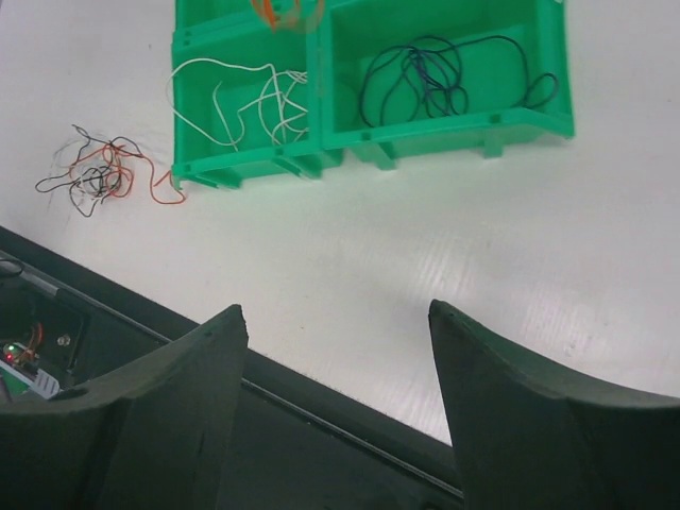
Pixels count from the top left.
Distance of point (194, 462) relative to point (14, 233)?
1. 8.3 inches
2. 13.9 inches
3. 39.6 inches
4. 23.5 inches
4

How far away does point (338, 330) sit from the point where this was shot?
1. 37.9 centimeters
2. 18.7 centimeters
1

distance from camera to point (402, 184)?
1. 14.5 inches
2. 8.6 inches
1

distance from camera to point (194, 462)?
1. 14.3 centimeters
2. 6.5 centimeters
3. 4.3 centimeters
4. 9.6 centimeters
4

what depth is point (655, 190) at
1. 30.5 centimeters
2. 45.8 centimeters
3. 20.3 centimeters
1

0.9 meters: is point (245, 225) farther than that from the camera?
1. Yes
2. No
2

